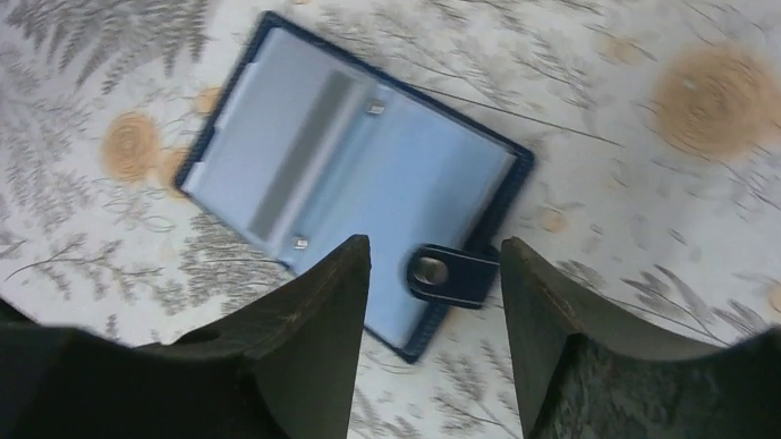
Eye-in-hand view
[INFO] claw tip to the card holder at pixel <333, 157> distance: 9.3 centimetres.
